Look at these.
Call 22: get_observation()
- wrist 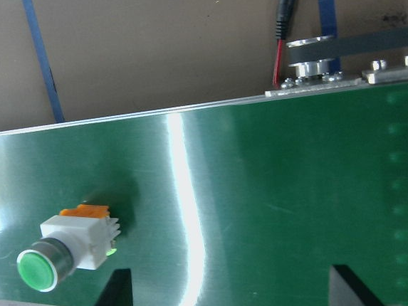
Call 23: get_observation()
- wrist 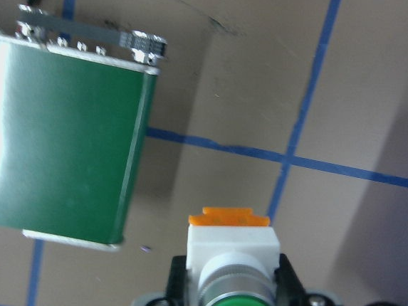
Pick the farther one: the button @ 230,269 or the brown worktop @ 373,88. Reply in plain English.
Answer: The more distant is the brown worktop.
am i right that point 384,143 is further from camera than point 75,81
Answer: Yes
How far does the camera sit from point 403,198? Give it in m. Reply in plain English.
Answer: Point 403,198 sits about 0.363 meters away.
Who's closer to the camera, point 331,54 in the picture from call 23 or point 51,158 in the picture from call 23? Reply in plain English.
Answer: Point 51,158 in the picture from call 23 sits closer.
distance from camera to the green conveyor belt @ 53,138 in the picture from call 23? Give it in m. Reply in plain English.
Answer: 0.254 meters, roughly.
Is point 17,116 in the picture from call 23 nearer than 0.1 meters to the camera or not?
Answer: No
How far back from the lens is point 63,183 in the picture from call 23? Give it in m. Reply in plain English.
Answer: 0.263 meters or so.
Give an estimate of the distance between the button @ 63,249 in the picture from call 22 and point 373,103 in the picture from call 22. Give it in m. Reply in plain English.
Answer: The distance is about 0.199 meters.
